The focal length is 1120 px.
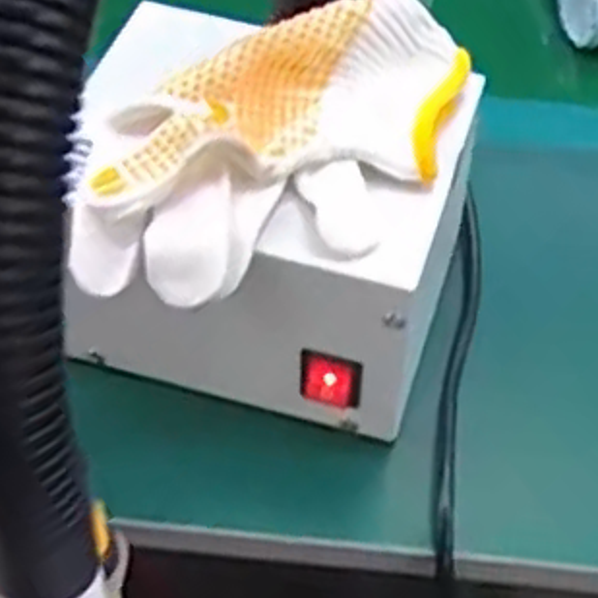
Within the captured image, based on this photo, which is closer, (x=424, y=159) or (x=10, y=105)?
(x=10, y=105)

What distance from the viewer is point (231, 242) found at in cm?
39.9

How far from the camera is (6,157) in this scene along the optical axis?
21.8 cm

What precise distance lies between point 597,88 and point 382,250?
1.142 ft

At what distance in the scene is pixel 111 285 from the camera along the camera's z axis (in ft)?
1.35

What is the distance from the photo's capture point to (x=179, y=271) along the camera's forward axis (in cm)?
40.1

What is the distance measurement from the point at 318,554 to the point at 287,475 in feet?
0.14

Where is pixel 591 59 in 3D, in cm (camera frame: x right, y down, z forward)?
(18.2, -15.0, 68.7)

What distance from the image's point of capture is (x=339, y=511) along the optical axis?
472 mm

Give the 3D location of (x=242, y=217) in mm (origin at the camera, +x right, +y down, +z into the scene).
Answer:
(-20, -30, 410)

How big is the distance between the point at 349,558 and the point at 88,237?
16.5cm

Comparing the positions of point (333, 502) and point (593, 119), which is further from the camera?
point (593, 119)

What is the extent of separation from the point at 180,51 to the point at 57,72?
263 mm

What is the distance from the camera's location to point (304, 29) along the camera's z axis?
0.44 metres

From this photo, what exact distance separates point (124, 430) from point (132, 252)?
89 mm

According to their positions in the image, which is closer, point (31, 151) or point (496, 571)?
point (31, 151)

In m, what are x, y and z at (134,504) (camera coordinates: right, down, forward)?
(-0.066, 0.082, 0.452)

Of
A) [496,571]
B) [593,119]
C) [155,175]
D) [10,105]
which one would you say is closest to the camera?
[10,105]

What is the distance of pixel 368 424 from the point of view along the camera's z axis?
0.47m

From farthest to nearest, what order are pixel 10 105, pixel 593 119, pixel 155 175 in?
pixel 593 119, pixel 155 175, pixel 10 105

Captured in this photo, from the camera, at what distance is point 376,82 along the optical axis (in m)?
0.44

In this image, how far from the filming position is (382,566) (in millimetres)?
452
